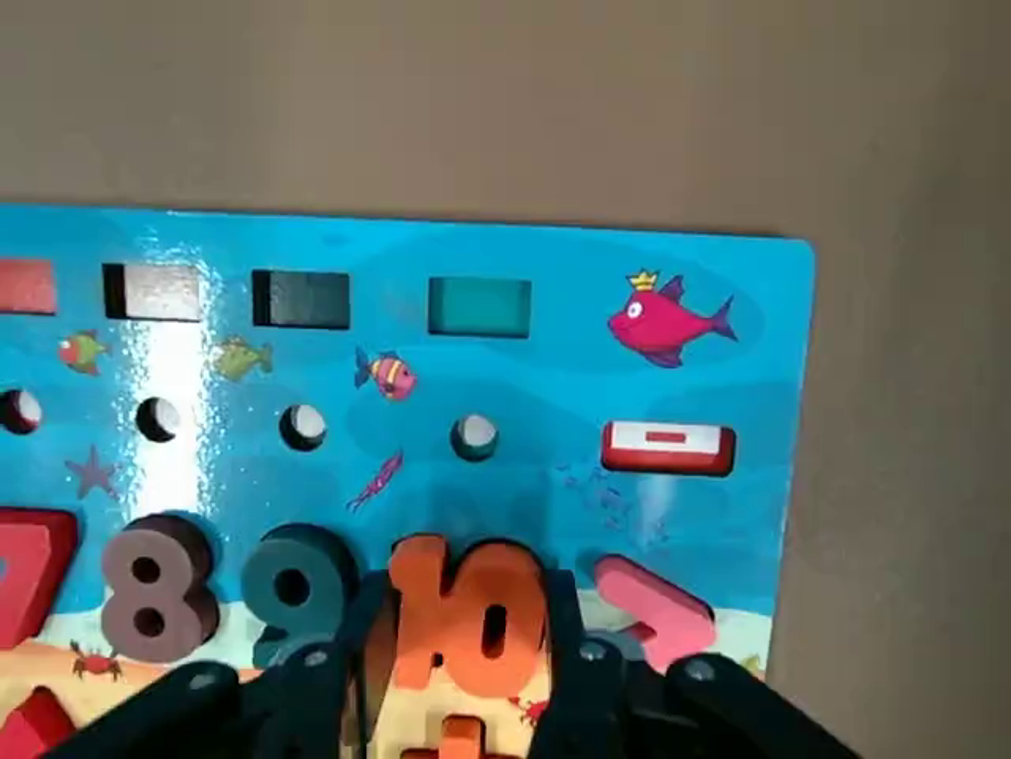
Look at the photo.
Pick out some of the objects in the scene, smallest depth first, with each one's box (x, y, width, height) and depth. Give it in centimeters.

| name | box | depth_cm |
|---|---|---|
| blue puzzle board | [0, 206, 814, 461] | 15.7 |
| pink number piece | [596, 555, 120, 119] | 15.7 |
| red puzzle piece | [0, 259, 57, 56] | 15.8 |
| red white magnetic piece | [602, 421, 134, 55] | 15.8 |
| red puzzle piece | [0, 508, 77, 142] | 16.2 |
| brown number eight | [101, 514, 119, 149] | 16.2 |

